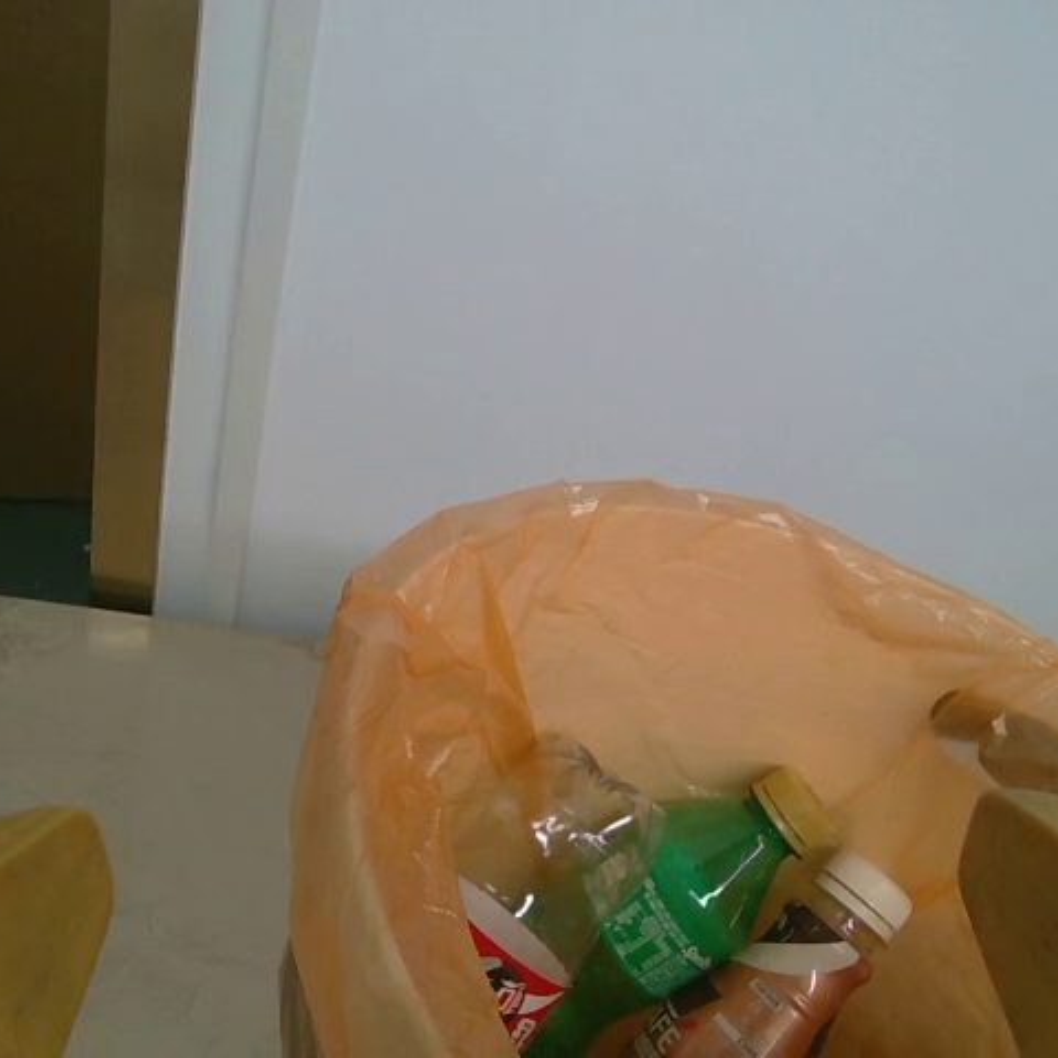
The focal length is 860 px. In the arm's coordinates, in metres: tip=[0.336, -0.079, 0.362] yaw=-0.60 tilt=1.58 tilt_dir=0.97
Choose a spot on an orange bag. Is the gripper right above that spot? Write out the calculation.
Orange bag: pixel (684, 596)
Where the gripper would land: below the image
Offset right in the image ≈ 0.080 m
Offset up in the image ≈ 0.206 m
Image right, in the arm's axes = (cos(yaw), sin(yaw)) = (cos(-0.60), sin(-0.60)) = (0.825, -0.565)
Image up, in the arm's axes = (-sin(yaw), cos(yaw)) = (0.565, 0.825)
Move = offset right * image right + offset up * image up = 0.080 * (0.825, -0.565) + 0.206 * (0.565, 0.825) = (0.182, 0.125) m
Goal = tip + move = (0.336, -0.079) + (0.182, 0.125) = (0.518, 0.046) m
Distance to move = sqrt(0.182^2 + 0.125^2) = 0.221 m
Lined up (within 0.02 m)? 0.221 >= 0.02, so no
